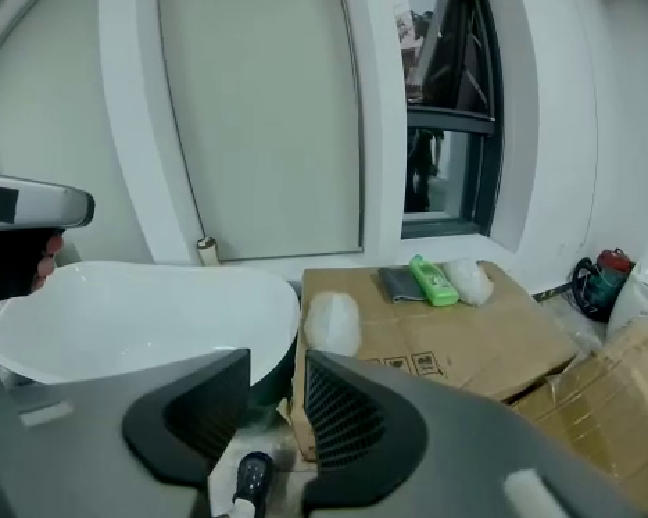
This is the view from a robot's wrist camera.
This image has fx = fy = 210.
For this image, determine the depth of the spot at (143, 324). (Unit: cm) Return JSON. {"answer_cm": 71.2}
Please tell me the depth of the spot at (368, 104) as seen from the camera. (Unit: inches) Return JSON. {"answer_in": 26.7}
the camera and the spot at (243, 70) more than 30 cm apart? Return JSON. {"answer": true}
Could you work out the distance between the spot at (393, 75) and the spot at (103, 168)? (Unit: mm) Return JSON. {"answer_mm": 1346}
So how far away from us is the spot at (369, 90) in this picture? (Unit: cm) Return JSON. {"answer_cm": 63.9}
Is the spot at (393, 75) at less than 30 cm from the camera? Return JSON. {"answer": false}
